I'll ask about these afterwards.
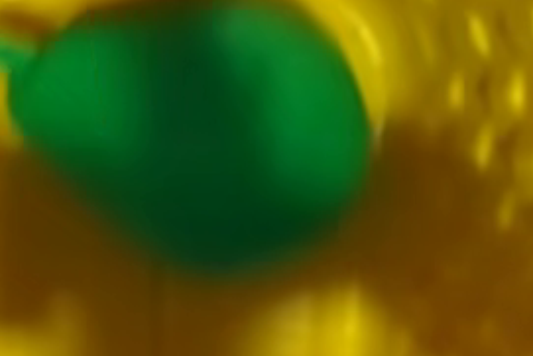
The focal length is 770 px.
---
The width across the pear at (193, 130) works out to 0.084 metres.
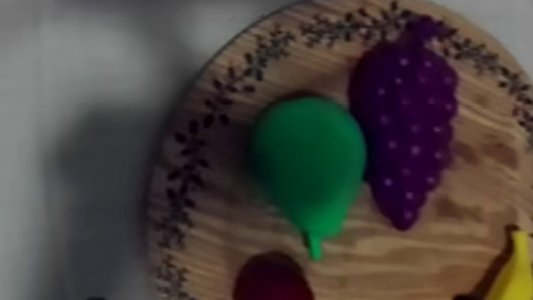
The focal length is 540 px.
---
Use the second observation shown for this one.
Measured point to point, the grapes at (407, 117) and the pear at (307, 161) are 0.063 metres apart.
